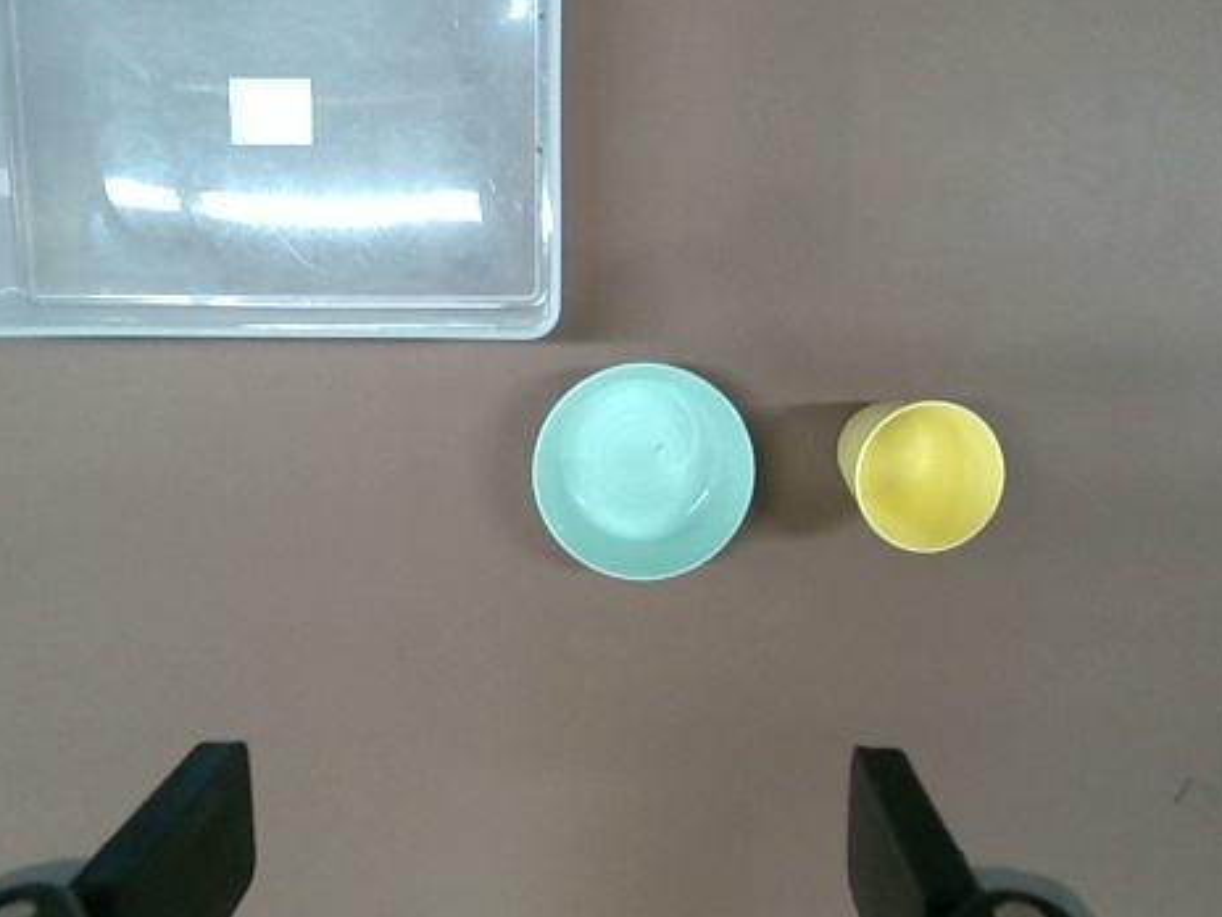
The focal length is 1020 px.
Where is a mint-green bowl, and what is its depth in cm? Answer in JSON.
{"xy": [643, 470], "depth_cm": 59.1}
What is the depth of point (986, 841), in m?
0.627
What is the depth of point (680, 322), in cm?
58.0
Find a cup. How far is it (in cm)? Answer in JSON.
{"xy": [917, 462], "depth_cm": 57.4}
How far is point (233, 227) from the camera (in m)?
0.569
